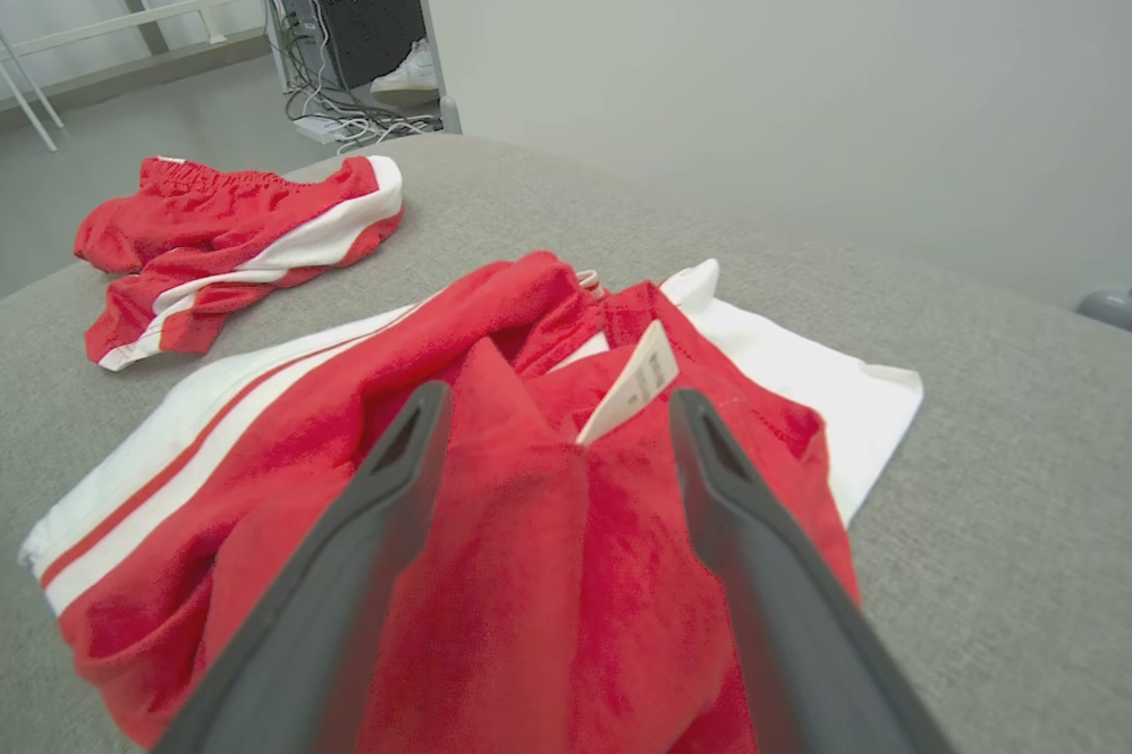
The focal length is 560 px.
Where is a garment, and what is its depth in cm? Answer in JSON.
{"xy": [218, 238], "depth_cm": 30.1}
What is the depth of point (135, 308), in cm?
28.6
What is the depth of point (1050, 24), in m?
0.386
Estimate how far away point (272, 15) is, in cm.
177.3
